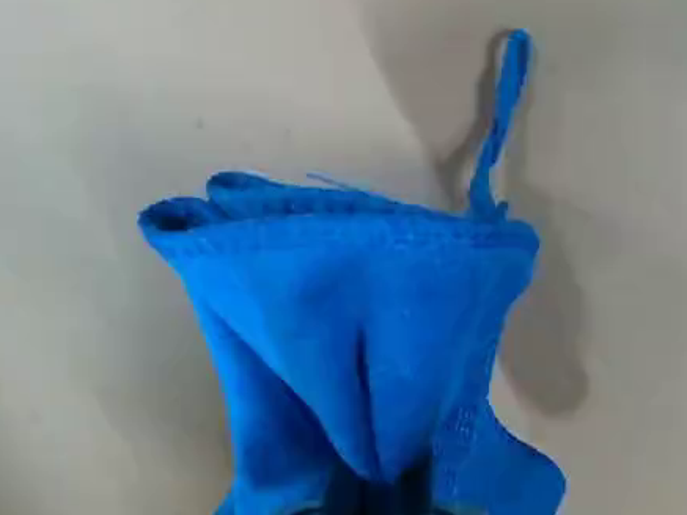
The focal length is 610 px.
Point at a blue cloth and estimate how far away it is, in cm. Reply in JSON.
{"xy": [351, 308], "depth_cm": 12.9}
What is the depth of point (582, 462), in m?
0.252
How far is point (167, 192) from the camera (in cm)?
23.2
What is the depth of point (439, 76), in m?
0.209
